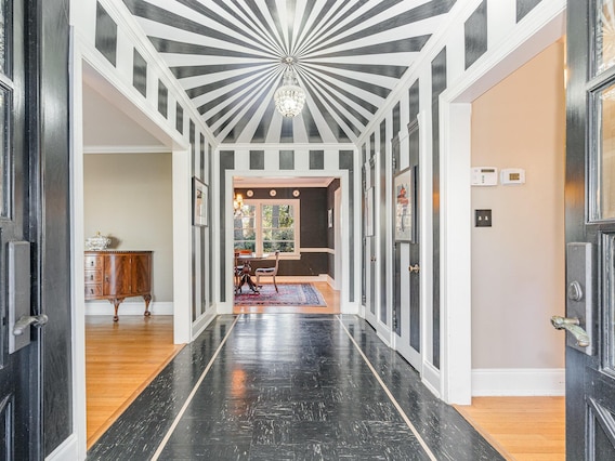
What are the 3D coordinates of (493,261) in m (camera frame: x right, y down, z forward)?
(1.37, 0.23, 2.65)

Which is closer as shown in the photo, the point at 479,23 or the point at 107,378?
the point at 479,23

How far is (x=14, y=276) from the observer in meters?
1.23

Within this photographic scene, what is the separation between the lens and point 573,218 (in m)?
1.24

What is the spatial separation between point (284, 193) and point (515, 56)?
7.59 metres

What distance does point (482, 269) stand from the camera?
265cm

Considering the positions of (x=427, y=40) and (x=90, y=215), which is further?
(x=90, y=215)

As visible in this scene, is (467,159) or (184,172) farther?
(184,172)

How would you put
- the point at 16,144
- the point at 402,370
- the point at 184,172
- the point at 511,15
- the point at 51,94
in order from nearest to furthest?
the point at 16,144
the point at 51,94
the point at 511,15
the point at 402,370
the point at 184,172

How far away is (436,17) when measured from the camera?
2357 mm

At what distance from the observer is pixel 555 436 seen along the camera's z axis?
2104mm

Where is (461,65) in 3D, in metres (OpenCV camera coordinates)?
(0.99, -1.06, 2.29)

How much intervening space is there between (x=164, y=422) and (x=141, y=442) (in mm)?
206

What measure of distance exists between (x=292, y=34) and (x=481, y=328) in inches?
101

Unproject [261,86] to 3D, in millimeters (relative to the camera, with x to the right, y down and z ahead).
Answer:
(-449, -1398, 3366)

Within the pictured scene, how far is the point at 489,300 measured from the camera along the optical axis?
2663mm

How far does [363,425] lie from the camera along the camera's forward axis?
2.13 m

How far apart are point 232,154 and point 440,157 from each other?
3.49 m

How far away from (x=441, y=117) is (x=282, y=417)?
2.29 m

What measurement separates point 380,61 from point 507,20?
1215mm

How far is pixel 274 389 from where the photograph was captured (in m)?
2.62

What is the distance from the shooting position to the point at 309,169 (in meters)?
5.37

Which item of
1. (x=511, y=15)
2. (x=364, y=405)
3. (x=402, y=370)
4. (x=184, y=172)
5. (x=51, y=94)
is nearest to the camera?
(x=51, y=94)
